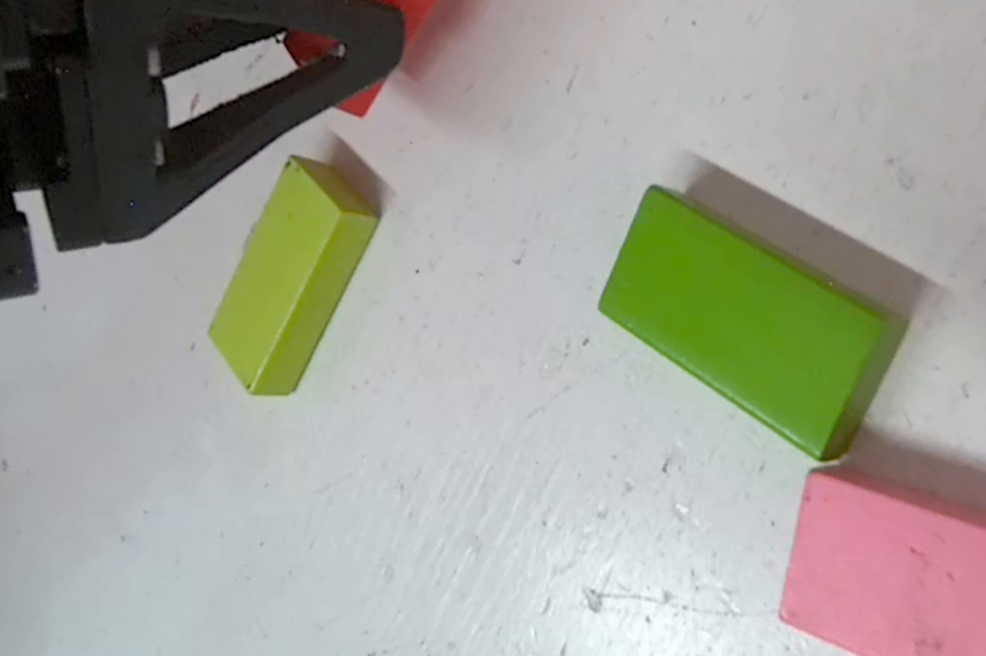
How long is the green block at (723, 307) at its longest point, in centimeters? 6.1 cm
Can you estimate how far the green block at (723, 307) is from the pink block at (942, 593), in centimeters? 6.6 cm
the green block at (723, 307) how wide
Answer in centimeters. 2.9 cm
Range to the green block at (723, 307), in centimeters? 20.0 cm
